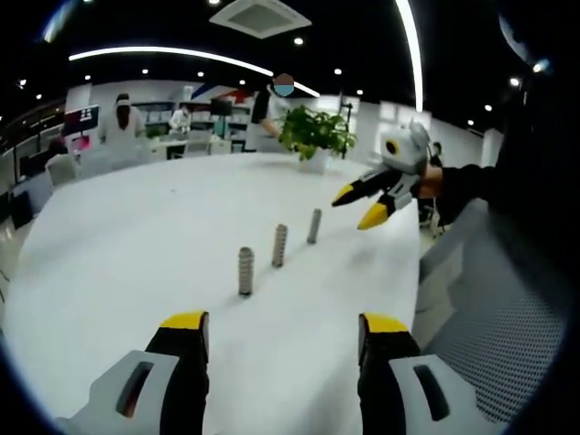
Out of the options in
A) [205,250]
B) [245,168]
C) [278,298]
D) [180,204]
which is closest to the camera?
[278,298]

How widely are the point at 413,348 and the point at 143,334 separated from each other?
20.9cm

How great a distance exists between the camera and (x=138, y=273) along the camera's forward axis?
0.614 feet

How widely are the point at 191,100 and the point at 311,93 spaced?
118.93 inches

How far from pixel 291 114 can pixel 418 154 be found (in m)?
0.701

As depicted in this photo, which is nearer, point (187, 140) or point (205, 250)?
point (205, 250)

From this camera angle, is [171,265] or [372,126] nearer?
[171,265]

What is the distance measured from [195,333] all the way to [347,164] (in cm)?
165.2

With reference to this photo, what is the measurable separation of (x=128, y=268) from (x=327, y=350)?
0.261m

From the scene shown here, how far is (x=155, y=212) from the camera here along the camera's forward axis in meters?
0.348

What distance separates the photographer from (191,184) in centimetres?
55.1

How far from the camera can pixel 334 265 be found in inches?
10.78

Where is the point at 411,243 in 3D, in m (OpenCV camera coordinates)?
(0.277, 0.056, 0.376)

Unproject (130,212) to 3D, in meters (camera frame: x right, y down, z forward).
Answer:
(-0.354, -0.013, 0.324)

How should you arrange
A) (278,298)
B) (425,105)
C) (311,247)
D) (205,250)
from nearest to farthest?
(278,298) → (205,250) → (311,247) → (425,105)

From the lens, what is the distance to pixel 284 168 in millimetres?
953

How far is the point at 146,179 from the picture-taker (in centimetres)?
56.6

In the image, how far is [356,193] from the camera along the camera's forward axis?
30.3cm

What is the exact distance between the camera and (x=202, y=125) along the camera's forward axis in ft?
11.551

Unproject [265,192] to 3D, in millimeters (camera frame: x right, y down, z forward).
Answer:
(-71, -71, 548)

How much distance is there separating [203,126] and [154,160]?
1.824 metres

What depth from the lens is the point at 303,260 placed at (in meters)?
0.276

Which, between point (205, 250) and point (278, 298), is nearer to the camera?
point (278, 298)
